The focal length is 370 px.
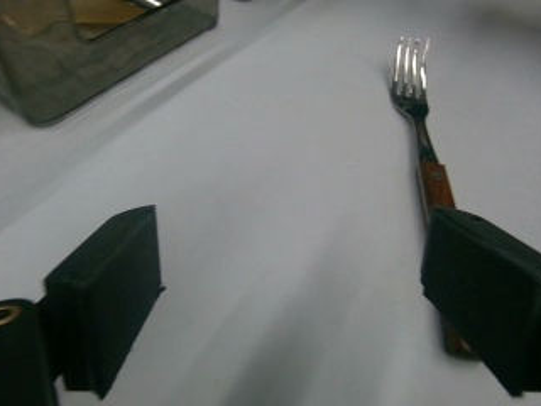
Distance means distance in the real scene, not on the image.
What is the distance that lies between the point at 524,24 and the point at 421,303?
12.35 inches

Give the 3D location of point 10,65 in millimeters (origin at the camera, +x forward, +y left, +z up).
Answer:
(154, 113, 60)

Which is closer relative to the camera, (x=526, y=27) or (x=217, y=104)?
(x=217, y=104)

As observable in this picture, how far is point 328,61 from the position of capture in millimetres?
254

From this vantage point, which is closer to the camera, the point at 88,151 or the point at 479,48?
the point at 88,151

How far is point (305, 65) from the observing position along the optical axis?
0.247m

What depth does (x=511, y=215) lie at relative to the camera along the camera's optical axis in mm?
193

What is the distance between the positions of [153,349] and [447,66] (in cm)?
26.9

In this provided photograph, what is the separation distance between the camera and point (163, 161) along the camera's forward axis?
7.10 inches

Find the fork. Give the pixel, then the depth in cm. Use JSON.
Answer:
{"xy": [421, 127], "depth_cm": 21.8}

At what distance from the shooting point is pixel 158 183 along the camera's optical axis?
0.172 meters

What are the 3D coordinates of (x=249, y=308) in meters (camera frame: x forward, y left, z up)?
(0.144, 0.008, -0.041)

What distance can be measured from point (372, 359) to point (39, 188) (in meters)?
0.158

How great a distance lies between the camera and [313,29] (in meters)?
0.277

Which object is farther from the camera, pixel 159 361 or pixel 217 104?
pixel 217 104

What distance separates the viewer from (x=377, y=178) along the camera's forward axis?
0.639 feet

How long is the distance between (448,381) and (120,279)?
127 millimetres

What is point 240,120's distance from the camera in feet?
0.673
